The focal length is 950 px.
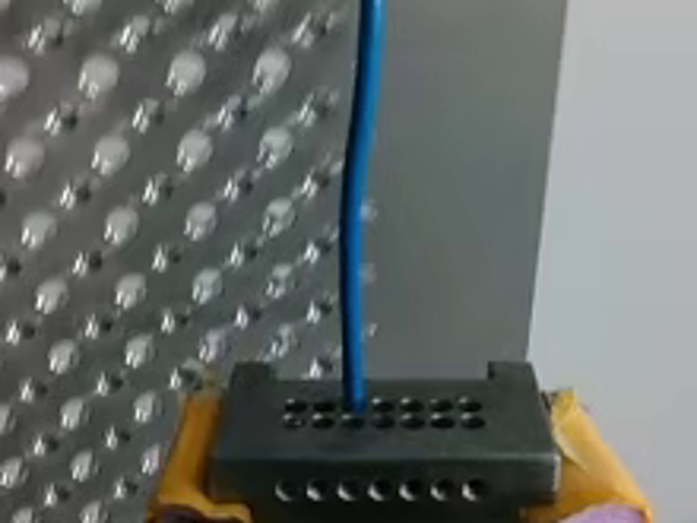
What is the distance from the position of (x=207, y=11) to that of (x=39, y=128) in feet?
0.161

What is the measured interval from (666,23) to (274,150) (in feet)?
1.837

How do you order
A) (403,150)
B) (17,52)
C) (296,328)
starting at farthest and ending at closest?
(296,328)
(403,150)
(17,52)

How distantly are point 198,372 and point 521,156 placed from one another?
10.8 centimetres

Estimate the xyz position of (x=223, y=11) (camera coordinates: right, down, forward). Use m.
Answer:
(-0.029, -0.057, 0.221)

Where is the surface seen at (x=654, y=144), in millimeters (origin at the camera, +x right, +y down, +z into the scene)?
(258, -99, 805)

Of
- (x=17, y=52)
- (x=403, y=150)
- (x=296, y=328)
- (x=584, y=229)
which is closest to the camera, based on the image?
(x=17, y=52)

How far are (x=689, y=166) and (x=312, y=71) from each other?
26.99 inches

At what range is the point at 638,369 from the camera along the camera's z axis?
3.567 ft

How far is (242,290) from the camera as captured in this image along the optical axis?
0.258 m

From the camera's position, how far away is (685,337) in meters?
1.057

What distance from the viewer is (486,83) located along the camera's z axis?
23.8 centimetres

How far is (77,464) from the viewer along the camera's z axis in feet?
0.919

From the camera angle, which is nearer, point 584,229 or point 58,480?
point 58,480

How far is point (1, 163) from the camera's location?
23.2 centimetres

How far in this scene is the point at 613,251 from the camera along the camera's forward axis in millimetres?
934

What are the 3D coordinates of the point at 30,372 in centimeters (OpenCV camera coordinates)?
(-8.7, 3.0, 26.2)

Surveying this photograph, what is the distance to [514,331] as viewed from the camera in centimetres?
27.7

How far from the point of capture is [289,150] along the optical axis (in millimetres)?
240

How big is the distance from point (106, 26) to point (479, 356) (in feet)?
0.453

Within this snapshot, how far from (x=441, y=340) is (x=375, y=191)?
2.08 inches

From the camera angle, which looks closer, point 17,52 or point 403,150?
point 17,52

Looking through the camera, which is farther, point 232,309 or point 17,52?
point 232,309
